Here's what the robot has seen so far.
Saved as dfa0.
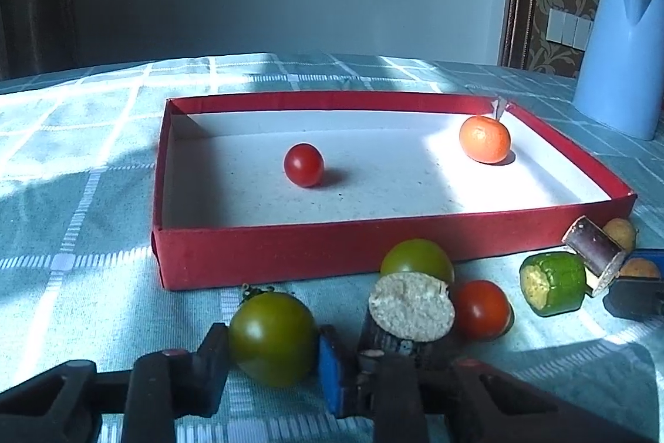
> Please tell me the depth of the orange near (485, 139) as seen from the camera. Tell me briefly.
Roughly 31.7 cm.
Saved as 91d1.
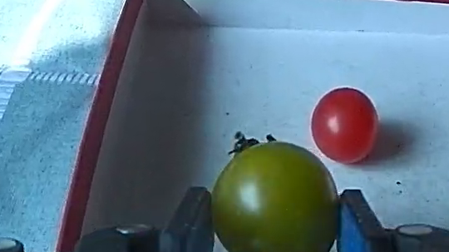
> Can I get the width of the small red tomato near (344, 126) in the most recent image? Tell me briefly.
Probably around 2.6 cm.
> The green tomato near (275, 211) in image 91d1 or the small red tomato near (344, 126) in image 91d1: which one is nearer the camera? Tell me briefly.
Going with the green tomato.
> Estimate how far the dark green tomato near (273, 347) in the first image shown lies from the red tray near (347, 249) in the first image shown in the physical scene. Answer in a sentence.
I'd say 7.8 cm.
